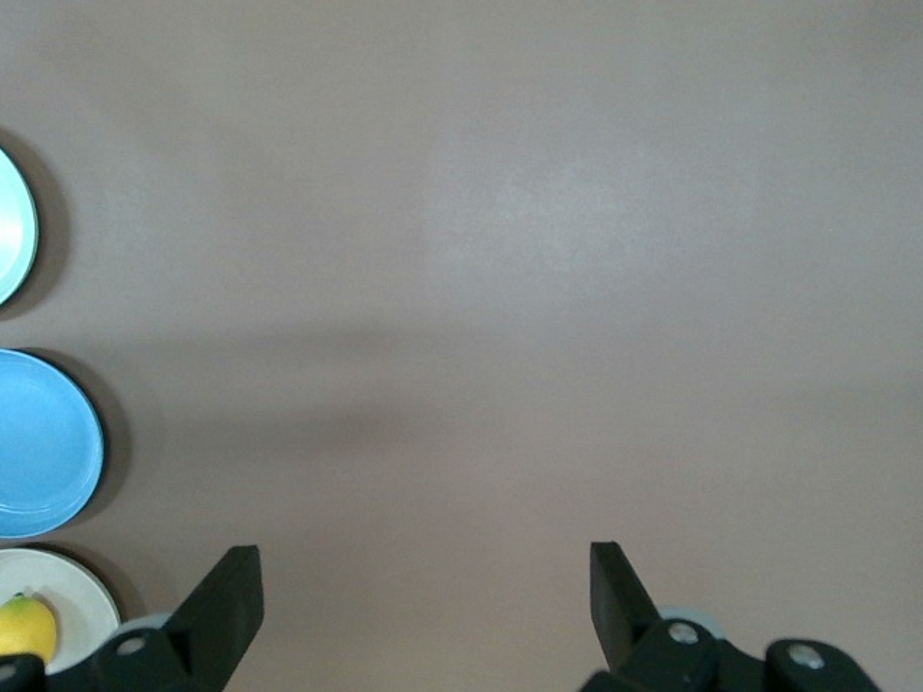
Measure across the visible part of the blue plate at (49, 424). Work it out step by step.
Real size ≈ 17.0 cm
Edge pixels: (51, 366), (51, 529)
Apparent size = 529 - 366 = 163 px
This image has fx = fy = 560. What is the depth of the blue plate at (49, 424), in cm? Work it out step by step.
Distance from the camera = focal length · real size / apparent size = 560 · 17.0 / 163 = 58.4 cm
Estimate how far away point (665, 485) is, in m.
0.59
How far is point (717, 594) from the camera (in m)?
0.61
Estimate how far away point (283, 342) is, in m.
0.57
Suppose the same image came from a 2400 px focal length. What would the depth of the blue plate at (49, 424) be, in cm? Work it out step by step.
Distance from the camera = focal length · real size / apparent size = 2400 · 17.0 / 163 = 250.3 cm
